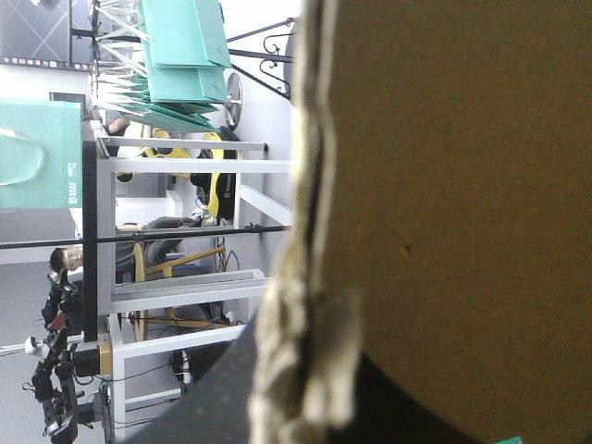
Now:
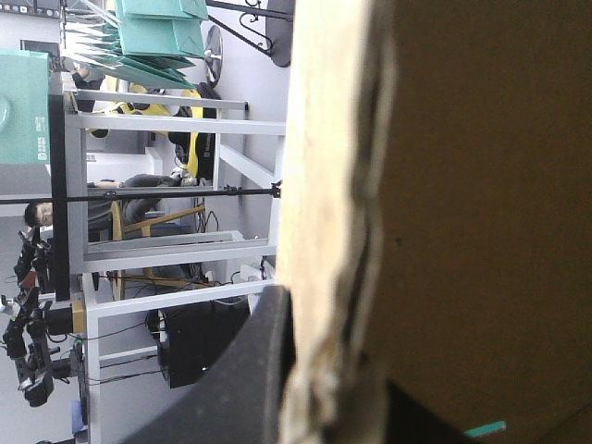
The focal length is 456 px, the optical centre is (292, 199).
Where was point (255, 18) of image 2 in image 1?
[274, 64]
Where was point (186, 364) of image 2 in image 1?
hidden
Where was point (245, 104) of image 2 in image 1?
[264, 145]
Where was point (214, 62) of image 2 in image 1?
[233, 107]
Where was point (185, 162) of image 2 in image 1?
[206, 203]
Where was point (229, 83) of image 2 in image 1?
[249, 126]
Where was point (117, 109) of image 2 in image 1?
[142, 154]
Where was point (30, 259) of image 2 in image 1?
[57, 302]
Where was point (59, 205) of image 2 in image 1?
[89, 247]
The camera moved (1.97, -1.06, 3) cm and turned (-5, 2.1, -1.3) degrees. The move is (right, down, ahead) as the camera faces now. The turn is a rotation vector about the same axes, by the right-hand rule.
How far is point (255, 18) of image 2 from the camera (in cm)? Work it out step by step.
Match in image 1: (274, 64)
Lens distortion: small
Corrected for the turn = (274, 64) rotated by (5, -2.1, 1.3) degrees = (260, 19)
Disparity in x = 260 - 255 = 5 px, too small to triangulate
Depth by eye ≈ 260.9 cm
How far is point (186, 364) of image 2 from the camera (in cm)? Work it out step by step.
Match in image 1: hidden, so can't triangulate
Depth by eye ≈ 213.9 cm
